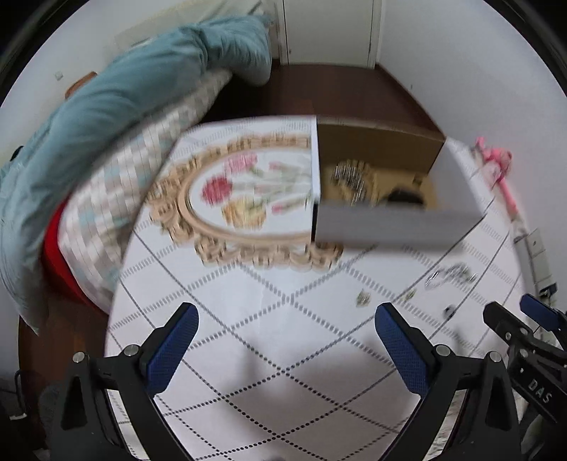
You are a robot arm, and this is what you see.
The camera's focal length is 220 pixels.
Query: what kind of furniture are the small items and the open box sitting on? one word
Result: Table
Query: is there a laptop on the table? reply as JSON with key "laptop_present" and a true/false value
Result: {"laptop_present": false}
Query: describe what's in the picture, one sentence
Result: Black gripper fingers reach over a table with a patterned cover, where an open grey box holds some small items and a few more lie beside it, with a bluish blanket over something cushioned on the left.
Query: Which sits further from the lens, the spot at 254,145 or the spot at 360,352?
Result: The spot at 254,145
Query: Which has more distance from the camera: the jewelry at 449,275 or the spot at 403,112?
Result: The spot at 403,112
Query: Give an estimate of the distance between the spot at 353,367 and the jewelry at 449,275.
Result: 5.9 inches
